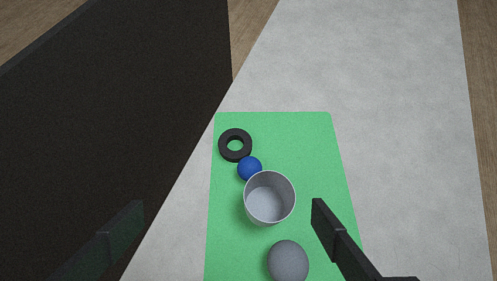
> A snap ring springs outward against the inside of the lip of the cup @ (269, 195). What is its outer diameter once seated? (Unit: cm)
about 6.8 cm
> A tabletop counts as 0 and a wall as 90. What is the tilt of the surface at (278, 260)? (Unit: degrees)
about 36°
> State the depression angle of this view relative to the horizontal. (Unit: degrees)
about 62°
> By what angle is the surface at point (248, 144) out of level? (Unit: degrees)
about 0°
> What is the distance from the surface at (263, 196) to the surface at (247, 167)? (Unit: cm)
about 6.1 cm
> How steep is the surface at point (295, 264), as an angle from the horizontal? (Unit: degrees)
about 9°
